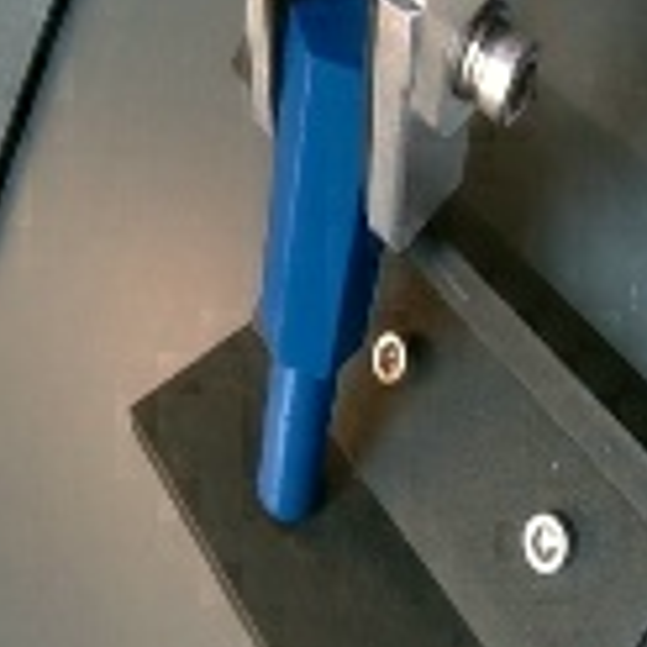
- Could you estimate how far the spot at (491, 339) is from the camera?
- Close to 14.6 cm.
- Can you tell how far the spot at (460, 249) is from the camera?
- Approximately 15.7 cm.
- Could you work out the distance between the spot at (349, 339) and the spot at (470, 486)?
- Just about 4.3 cm.
